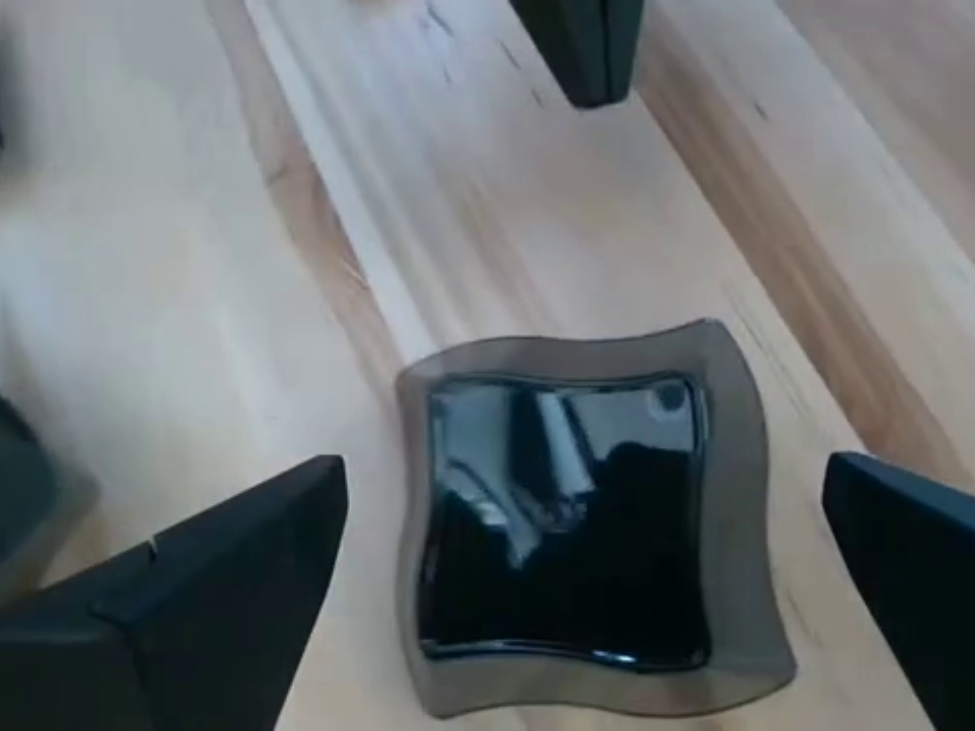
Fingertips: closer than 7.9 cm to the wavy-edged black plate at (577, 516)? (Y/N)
Y

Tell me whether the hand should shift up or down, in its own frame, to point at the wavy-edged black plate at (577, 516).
down

